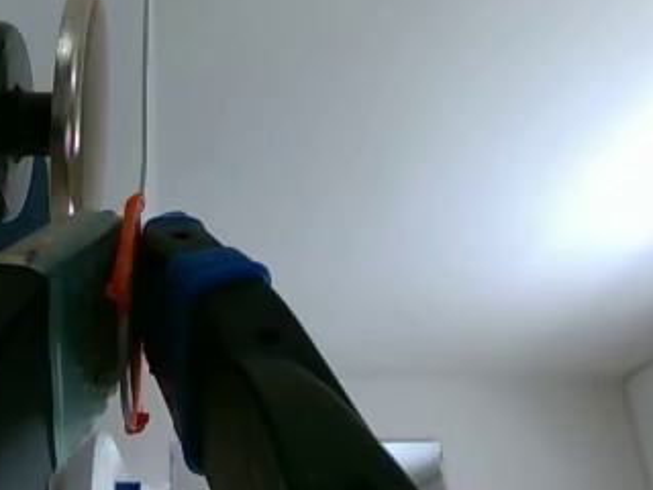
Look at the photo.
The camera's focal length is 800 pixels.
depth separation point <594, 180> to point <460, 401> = 111 centimeters
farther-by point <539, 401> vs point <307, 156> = 129 centimeters
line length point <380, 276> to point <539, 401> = 109 centimeters
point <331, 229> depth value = 198 centimeters
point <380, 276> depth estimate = 222 centimeters
